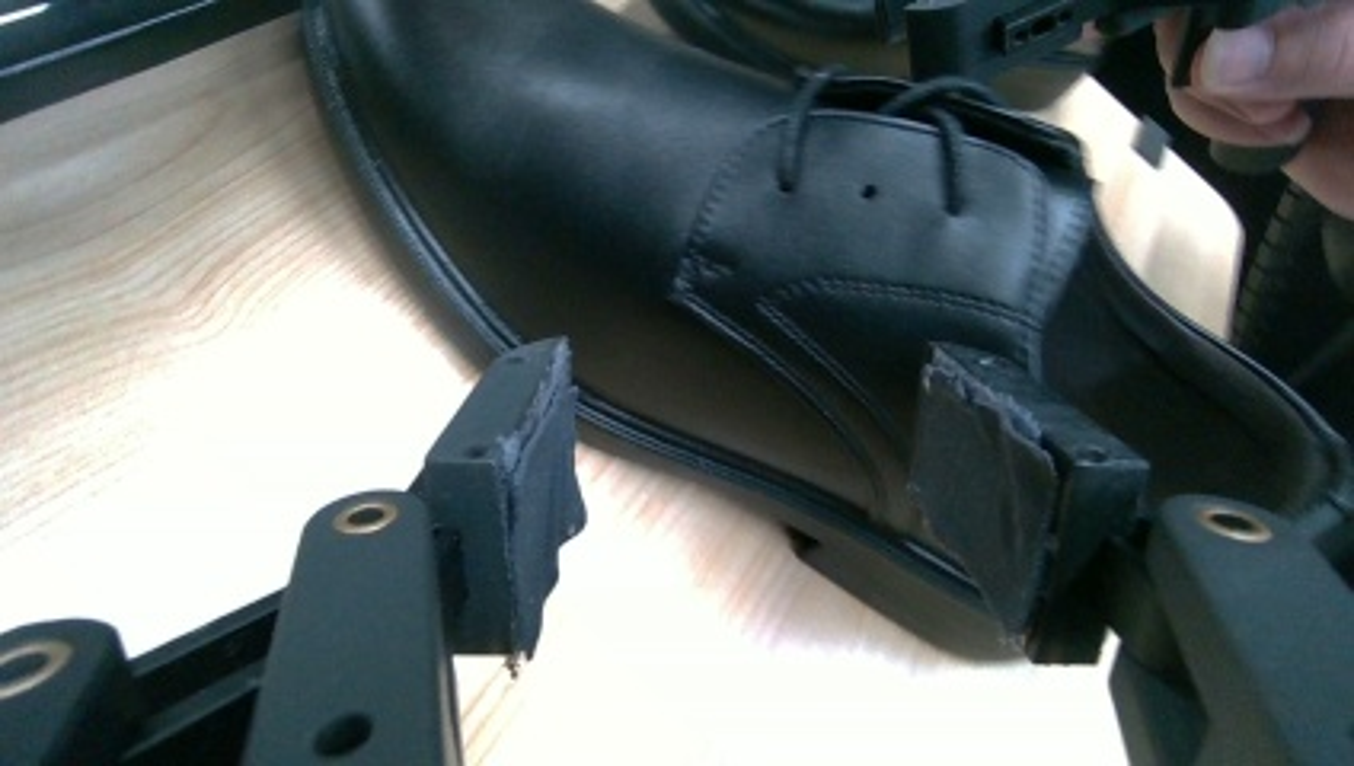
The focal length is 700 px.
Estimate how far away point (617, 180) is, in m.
0.159
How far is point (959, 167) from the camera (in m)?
0.137
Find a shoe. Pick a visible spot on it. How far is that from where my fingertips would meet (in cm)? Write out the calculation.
Where the fingertips would meet: at (739, 395), depth ≈ 11.2 cm
Shoe: at (803, 247), depth ≈ 14.7 cm
Ahead = object depth - fingertip depth = 14.7 - 11.2 = 3.5 cm
Right of the fingertips ≈ 1.7 cm
Down from the fingertips ≈ -3.1 cm
Total distance = √(ahead² + right² + down²) = √(3.5² + 1.7² + (-3.1)²) = 5.0 cm
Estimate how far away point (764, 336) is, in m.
0.153
